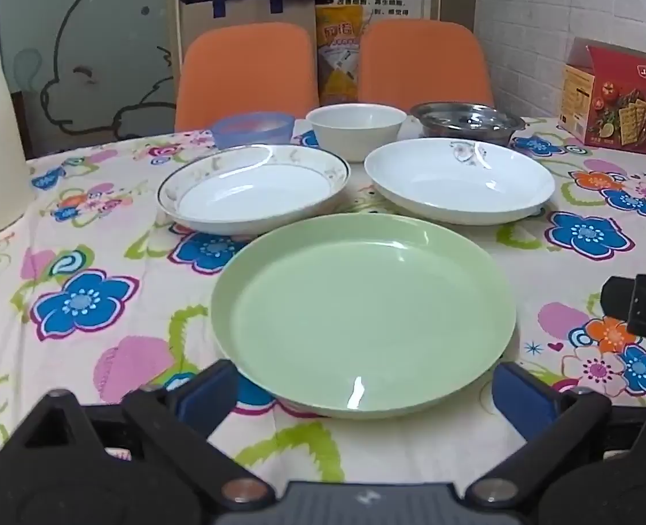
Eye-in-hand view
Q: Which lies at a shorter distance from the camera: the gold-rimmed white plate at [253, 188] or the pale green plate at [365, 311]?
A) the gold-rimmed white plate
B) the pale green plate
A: B)
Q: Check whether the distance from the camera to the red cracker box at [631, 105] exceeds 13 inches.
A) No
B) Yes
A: B)
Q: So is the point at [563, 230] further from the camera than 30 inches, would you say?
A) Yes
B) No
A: B)
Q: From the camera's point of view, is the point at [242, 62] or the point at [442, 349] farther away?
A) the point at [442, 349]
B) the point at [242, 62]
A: B)
